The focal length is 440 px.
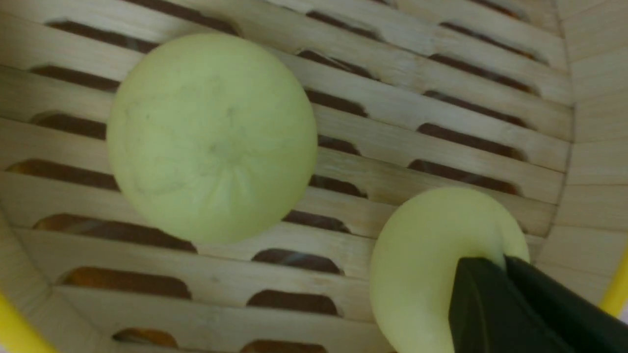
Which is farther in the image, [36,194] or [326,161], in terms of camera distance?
[326,161]

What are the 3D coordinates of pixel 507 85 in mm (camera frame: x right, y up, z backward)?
(74, 37, -173)

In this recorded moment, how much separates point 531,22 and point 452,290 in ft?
0.39

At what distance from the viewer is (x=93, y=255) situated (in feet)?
0.41

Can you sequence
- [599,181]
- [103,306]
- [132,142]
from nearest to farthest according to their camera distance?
1. [132,142]
2. [103,306]
3. [599,181]

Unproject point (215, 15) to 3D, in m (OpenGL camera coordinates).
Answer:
(-0.033, 0.054, -0.143)

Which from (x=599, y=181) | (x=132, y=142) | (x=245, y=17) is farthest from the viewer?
(x=599, y=181)

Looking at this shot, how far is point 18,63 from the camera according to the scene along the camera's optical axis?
120 mm

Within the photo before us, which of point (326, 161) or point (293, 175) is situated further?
point (326, 161)

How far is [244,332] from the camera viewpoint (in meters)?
0.14

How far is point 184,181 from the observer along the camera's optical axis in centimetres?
10.3

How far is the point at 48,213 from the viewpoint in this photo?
0.12 m

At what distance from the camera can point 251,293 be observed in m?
0.14

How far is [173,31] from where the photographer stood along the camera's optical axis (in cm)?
13.6

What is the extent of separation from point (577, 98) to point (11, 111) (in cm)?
19.6

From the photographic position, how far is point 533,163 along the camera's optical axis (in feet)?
0.58

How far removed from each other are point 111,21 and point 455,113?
119mm

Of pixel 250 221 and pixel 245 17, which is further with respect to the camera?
pixel 245 17

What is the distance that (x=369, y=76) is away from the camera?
15.5cm

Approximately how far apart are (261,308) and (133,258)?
0.04m

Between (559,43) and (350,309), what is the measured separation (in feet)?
0.45

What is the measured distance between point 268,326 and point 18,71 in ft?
0.33

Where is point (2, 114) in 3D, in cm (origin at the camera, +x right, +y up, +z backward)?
(-8.4, 1.8, -11.9)
